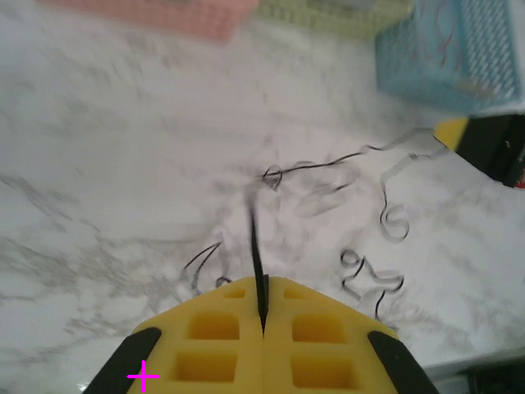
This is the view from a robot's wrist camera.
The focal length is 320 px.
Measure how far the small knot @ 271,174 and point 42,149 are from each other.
225 mm
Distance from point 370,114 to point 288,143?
147 mm
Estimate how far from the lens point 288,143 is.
387 mm
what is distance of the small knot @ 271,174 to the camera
370 mm
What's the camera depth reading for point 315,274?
368 mm
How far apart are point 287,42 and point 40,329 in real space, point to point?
408 mm
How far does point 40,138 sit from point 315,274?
308 mm
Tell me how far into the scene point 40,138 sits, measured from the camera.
284 mm
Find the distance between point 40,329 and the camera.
258 mm
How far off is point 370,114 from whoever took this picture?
451 mm
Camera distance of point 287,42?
416 mm
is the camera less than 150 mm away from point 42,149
no
